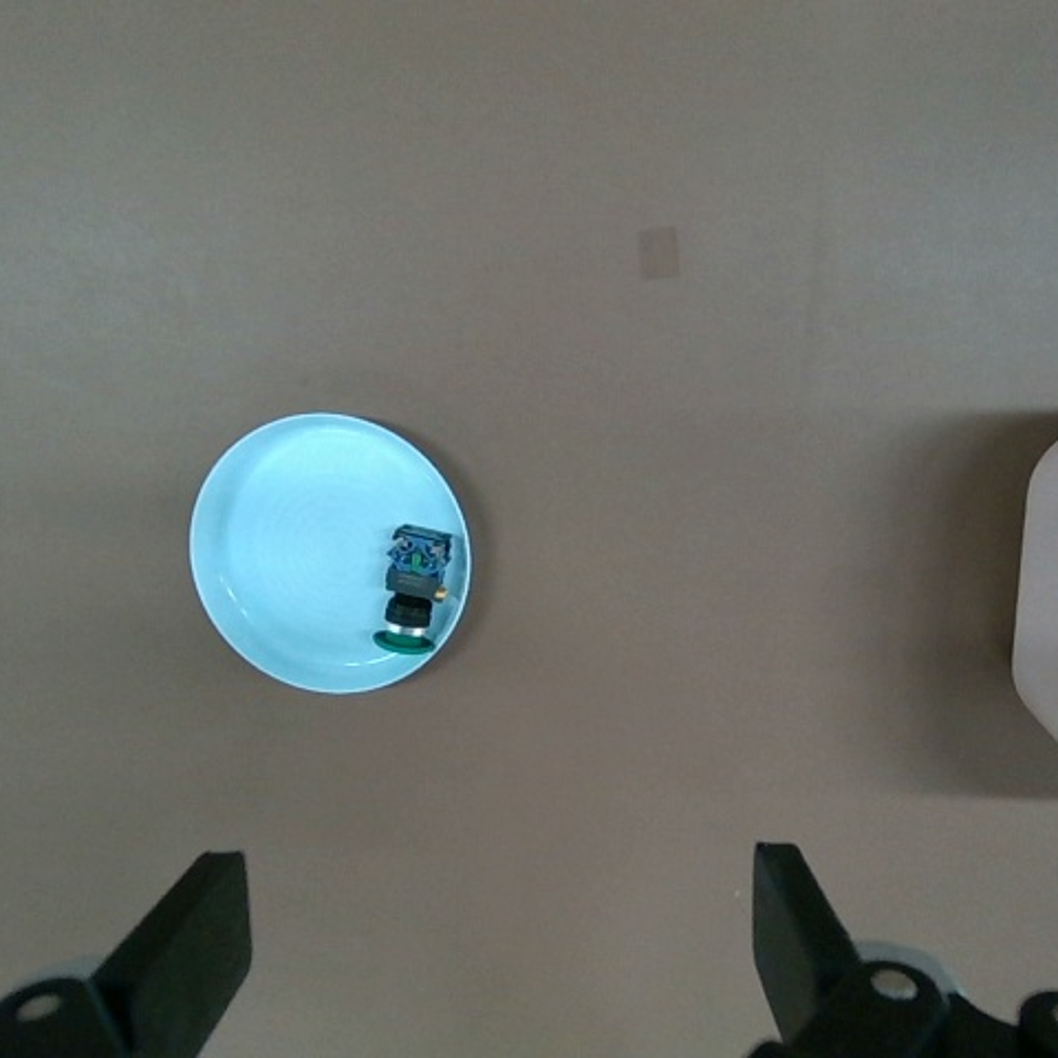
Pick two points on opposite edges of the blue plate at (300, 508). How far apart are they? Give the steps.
Real size ≈ 18.2 cm
Edge pixels: (330, 415), (330, 691)
Apparent size = 691 - 415 = 276 px
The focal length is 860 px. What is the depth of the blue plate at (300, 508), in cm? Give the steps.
Depth = focal length · real size / apparent size = 860 · 18.2 / 276 = 56.7 cm
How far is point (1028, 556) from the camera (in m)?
0.511
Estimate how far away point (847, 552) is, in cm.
54.0
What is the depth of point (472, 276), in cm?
52.5
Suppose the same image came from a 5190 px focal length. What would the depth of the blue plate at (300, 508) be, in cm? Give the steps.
Depth = focal length · real size / apparent size = 5190 · 18.2 / 276 = 342.2 cm
